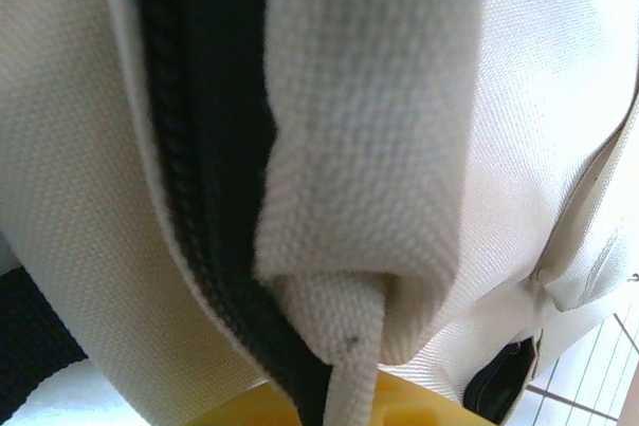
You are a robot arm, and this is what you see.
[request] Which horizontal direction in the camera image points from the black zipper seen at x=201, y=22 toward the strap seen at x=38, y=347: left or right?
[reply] Left
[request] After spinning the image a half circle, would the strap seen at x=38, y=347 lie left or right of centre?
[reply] Right
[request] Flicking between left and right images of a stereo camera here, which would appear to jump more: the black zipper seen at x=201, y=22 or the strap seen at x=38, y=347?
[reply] The black zipper
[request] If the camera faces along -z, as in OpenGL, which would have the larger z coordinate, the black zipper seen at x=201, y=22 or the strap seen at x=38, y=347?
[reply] The black zipper
